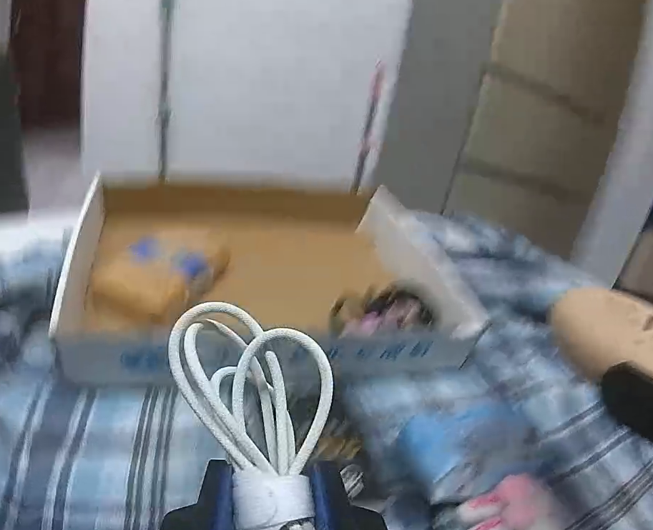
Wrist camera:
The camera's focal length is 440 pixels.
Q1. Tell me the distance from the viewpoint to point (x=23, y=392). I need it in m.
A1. 0.173 m

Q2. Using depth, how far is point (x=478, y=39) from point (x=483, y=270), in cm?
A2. 85.5 cm

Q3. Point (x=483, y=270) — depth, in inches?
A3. 14.7 in

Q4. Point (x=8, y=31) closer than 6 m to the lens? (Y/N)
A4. Y

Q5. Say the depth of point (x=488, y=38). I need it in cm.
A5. 91.4 cm

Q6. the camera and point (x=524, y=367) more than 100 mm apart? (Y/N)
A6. Y

